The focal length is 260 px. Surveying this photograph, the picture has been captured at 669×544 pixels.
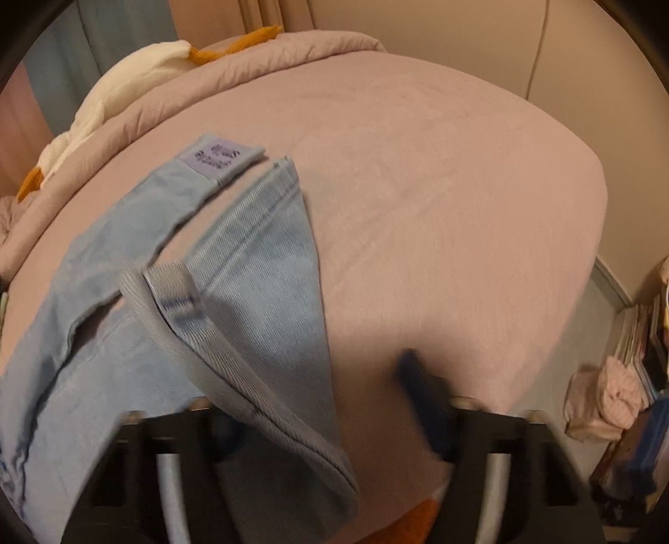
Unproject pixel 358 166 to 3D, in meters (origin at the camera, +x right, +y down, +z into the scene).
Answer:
(0.019, -0.092, 0.181)

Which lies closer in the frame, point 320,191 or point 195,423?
point 195,423

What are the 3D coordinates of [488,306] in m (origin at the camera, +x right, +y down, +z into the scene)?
(0.082, 0.010, 0.119)

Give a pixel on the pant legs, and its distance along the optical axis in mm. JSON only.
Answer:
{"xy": [258, 293], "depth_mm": 125}

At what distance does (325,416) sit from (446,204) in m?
0.146

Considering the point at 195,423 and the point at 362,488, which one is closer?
the point at 195,423

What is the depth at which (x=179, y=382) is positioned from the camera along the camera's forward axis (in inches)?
4.48

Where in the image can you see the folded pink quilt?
[251,71]

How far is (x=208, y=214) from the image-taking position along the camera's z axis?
17.7 cm

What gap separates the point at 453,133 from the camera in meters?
0.202

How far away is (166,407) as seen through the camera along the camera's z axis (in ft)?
0.352

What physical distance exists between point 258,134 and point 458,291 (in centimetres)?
24.7

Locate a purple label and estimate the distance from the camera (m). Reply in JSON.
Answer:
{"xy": [222, 160], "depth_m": 0.216}

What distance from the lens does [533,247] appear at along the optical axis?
134mm

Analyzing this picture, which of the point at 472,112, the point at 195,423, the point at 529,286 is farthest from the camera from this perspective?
the point at 472,112

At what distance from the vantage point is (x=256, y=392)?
7.0 cm

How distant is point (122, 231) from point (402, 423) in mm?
287

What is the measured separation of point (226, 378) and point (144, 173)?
0.342m

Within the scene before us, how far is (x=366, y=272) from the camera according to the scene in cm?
13.6

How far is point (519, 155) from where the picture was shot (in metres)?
0.184
